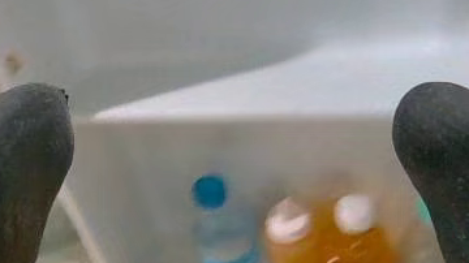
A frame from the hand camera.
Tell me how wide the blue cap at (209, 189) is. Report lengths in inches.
1.2 in
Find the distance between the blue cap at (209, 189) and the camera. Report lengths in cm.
Depth: 48.6 cm.
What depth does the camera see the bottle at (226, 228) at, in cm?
Its depth is about 50.1 cm.
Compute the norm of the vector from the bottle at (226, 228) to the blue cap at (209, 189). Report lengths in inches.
Best guess: 1.8 in.
